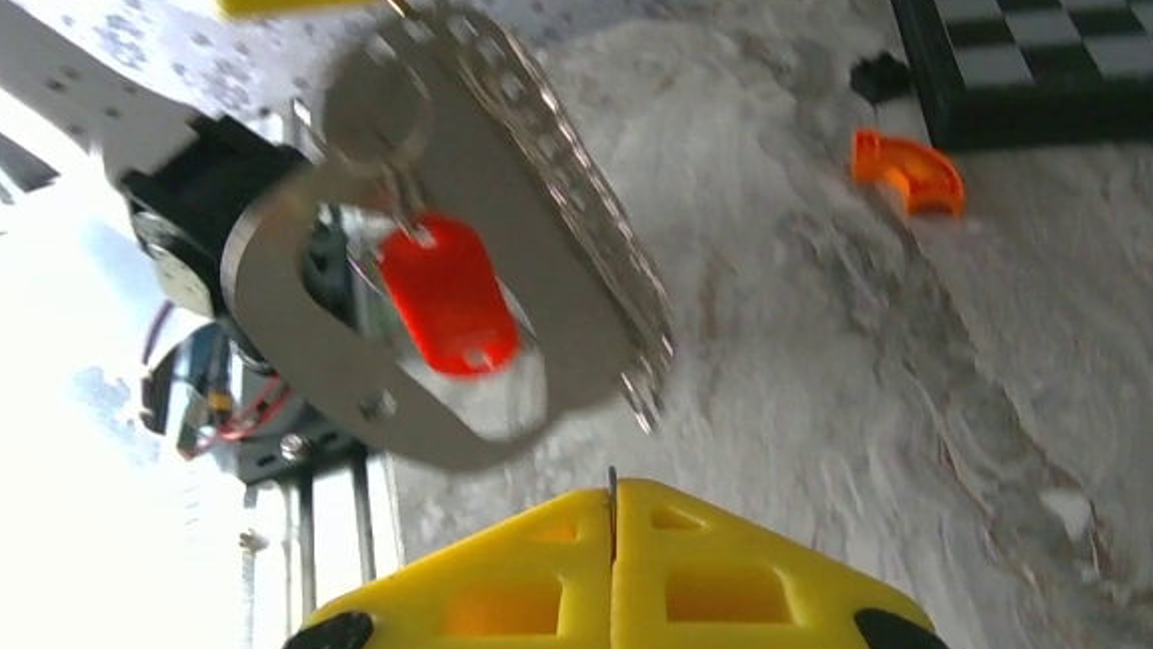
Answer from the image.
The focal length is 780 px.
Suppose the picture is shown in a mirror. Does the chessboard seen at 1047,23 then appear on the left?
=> Yes.
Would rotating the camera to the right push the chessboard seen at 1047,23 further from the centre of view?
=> No.
